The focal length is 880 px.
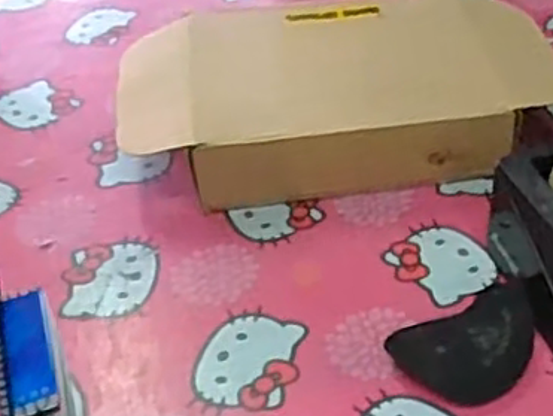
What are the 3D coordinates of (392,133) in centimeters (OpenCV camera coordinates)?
(9.7, -6.2, 73.2)

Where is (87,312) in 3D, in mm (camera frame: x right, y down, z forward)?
(-142, 78, 674)

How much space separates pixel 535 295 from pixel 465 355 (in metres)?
0.082

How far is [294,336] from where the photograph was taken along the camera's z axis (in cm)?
63.9

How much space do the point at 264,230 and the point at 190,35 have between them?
0.213m

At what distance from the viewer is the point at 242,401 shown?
60.2 cm

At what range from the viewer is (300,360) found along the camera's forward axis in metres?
0.624

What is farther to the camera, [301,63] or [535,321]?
[301,63]

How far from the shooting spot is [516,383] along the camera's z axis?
0.587 meters

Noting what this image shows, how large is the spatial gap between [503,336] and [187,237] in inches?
10.71

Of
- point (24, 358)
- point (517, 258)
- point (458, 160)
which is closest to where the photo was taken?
point (24, 358)

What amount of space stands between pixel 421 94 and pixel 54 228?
326 millimetres

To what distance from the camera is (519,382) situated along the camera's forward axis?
1.928ft

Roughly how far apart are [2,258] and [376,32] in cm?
37.7

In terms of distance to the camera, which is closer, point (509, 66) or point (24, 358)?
point (24, 358)

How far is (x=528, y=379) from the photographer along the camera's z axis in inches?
23.21

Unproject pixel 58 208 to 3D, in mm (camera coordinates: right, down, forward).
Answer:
(-186, 0, 766)

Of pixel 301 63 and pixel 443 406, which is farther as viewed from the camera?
pixel 301 63

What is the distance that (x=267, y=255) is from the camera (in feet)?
2.307

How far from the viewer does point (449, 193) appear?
0.751 metres

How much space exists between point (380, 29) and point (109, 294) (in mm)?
341

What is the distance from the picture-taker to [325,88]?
74.7 cm

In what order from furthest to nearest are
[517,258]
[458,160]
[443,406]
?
[458,160]
[517,258]
[443,406]
